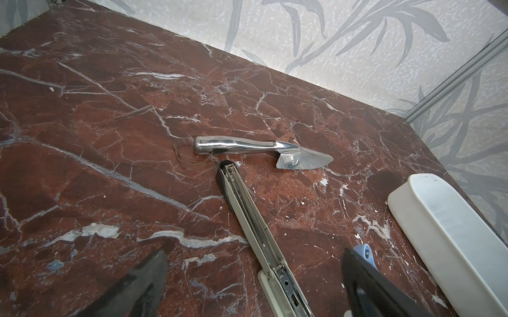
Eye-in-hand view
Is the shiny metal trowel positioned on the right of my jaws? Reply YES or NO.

YES

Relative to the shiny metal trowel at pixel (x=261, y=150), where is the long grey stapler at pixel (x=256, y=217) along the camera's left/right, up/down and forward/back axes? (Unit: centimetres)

1.1 cm left, 8.2 cm down, 7.4 cm back

